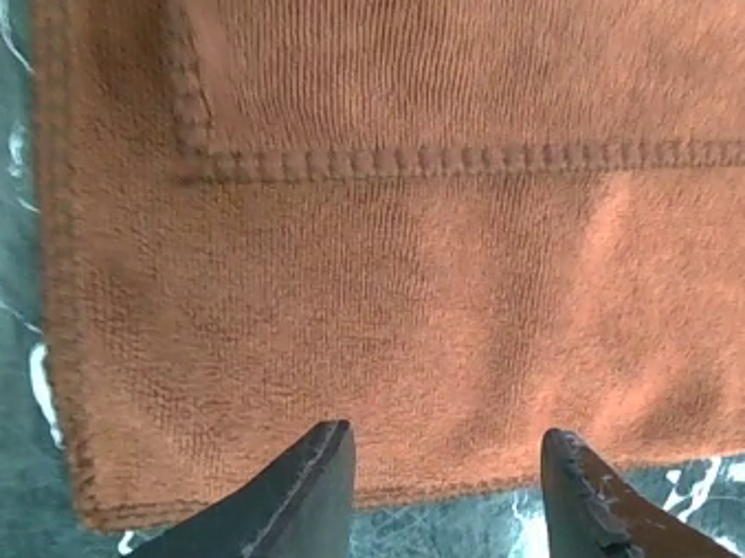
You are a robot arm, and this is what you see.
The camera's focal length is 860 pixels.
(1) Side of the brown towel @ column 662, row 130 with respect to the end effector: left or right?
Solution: right
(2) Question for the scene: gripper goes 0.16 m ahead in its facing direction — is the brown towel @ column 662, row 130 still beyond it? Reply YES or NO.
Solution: NO
